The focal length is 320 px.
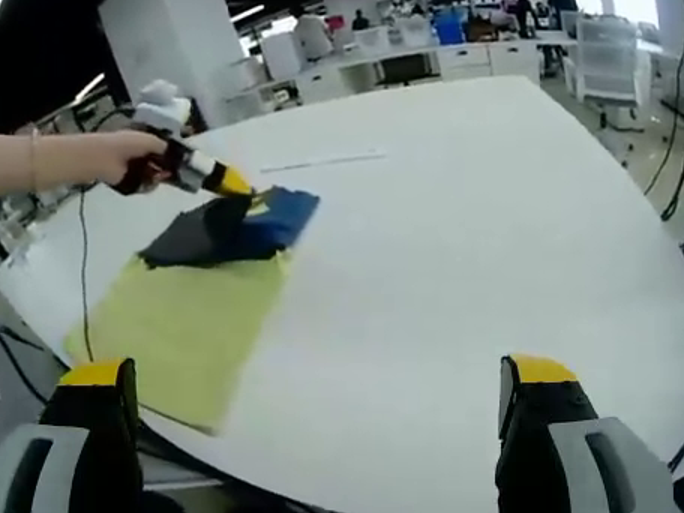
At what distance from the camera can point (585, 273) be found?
0.26 metres

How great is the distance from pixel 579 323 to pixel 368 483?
0.721ft

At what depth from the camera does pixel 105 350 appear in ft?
1.16

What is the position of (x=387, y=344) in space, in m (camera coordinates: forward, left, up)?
(0.281, -0.042, -0.080)

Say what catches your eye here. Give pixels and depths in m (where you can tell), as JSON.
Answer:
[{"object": "garment", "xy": [218, 231]}, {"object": "yellow-green template", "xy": [186, 320], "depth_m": 0.369}, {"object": "round white table", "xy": [489, 252], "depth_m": 0.328}, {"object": "cable", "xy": [83, 297]}]

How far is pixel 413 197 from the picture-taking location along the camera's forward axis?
45.4 cm

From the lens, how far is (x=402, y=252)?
14.56 inches

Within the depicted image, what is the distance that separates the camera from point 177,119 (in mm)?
325

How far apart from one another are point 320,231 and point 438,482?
35.2cm

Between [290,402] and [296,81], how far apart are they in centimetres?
260.0

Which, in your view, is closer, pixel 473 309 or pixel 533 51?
pixel 473 309

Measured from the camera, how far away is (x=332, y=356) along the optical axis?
28.7cm

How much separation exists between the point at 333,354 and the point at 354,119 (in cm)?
71.9

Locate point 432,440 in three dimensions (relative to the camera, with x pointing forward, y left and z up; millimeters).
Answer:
(201, -69, -137)

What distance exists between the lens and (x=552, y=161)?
0.42 m

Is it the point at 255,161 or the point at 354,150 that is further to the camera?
the point at 255,161

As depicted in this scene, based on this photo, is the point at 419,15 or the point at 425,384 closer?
the point at 425,384

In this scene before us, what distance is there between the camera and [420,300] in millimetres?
309
